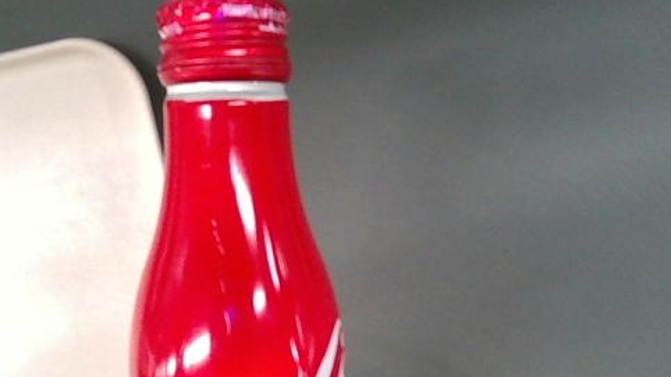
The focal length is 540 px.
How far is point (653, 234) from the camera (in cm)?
29.1
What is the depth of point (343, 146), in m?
0.28
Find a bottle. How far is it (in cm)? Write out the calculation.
Location: (237, 351)
Endpoints: (142, 280), (329, 280)
Apparent size = 329 - 142 = 187 px
Real size ≈ 3.9 cm
Depth = focal length × real size / apparent size = 540 × 3.9 / 187 = 11.3 cm
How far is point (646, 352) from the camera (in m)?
0.30
